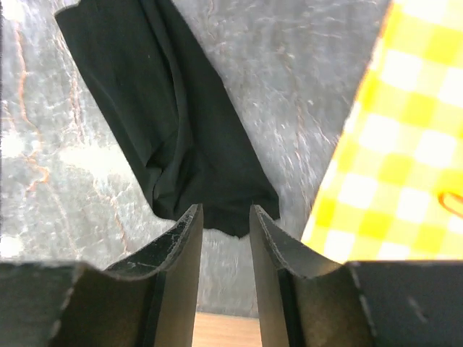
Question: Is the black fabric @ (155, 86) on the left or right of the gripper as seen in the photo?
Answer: left

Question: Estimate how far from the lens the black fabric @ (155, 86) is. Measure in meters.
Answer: 0.224

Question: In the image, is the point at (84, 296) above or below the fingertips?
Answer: below

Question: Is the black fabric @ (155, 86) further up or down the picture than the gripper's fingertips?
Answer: up

